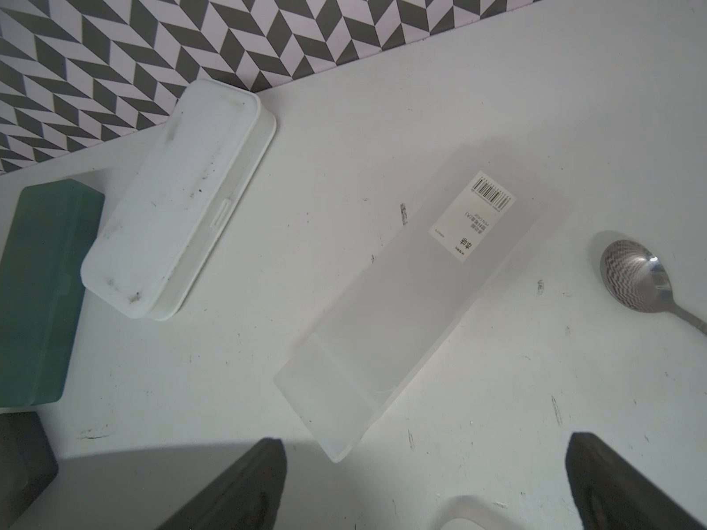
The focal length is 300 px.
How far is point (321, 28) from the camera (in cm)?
28.6
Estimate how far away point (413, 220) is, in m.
0.24
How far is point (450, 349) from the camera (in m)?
0.21
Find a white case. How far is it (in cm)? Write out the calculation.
Position in the image: (156, 240)
Endpoints: (117, 308), (244, 91)
Apparent size = √((244 - 117)² + (308 - 91)²) = 251 px
True size ≈ 20.5 cm
Depth = focal length × true size / apparent size = 300 × 20.5 / 251 = 24.5 cm
